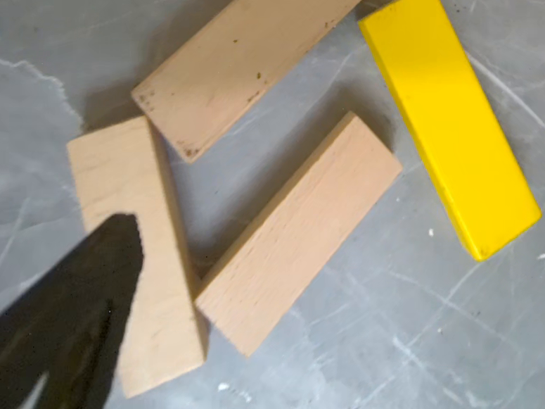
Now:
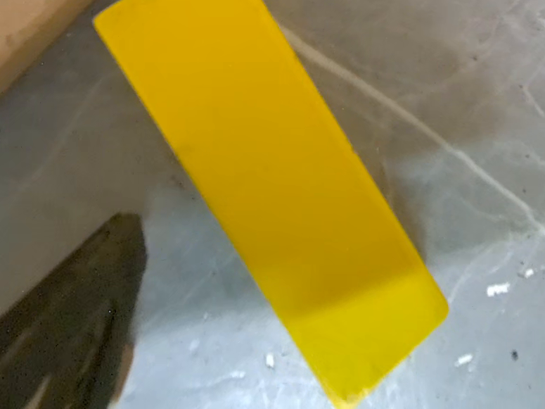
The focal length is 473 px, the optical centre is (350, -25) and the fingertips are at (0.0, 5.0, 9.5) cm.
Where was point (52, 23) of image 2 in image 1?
[341, 19]
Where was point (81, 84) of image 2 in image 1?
[339, 55]
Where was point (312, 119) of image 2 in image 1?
[473, 92]
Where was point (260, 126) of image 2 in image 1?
[446, 91]
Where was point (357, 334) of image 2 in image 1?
[491, 216]
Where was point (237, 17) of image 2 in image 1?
[437, 29]
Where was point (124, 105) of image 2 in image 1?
[360, 70]
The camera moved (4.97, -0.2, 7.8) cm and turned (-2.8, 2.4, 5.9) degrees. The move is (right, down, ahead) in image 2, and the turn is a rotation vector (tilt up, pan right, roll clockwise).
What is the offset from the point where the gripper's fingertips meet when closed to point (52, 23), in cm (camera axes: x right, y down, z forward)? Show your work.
Match in image 1: (341, 19)
Lens distortion: small
Without the rotation = (341, 19) rotated by (2.8, -2.4, -5.9) degrees = (325, -2)
Shift in x = 325 - 52 = 273 px
Pixels from centre = 325 - 350 = -25 px
Depth = (focal length * move right - pixels from centre * move ahead) / shift = (473 * 4.97 - (-25) * 7.8) / 273 = (2350.81 - (-195)) / 273 = 2545.81 / 273 = 9.3 cm
Right of the camera = (x - centre x) * depth / focal length = (52 - 350) * 9.3 / 473 = -5.9 cm
Down from the camera = (y - centre y) * depth / focal length = (23 - (-25)) * 9.3 / 473 = 0.9 cm
Offset = (right, down, depth) - fingertips = (-5.9, 0.9, 9.3) - (0.0, 5.0, 9.5) = (-5.9, -4.1, -0.2) cm
Between the fingers? no
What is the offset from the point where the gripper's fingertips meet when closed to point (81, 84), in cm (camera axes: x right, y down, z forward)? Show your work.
Match in image 1: (339, 55)
Lens distortion: small
Without the rotation = (339, 55) rotated by (2.8, -2.4, -5.9) degrees = (326, 33)
Shift in x = 326 - 81 = 245 px
Pixels from centre = 326 - 350 = -24 px
Depth = (focal length * move right - pixels from centre * move ahead) / shift = (473 * 4.97 - (-24) * 7.8) / 245 = (2350.81 - (-187.2)) / 245 = 2538.01 / 245 = 10.4 cm
Right of the camera ~ -5.9 cm
Down from the camera ~ 2.2 cm
Offset = (right, down, depth) - fingertips = (-5.9, 2.2, 10.4) - (0.0, 5.0, 9.5) = (-5.9, -2.8, 0.9) cm
Between the fingers? no
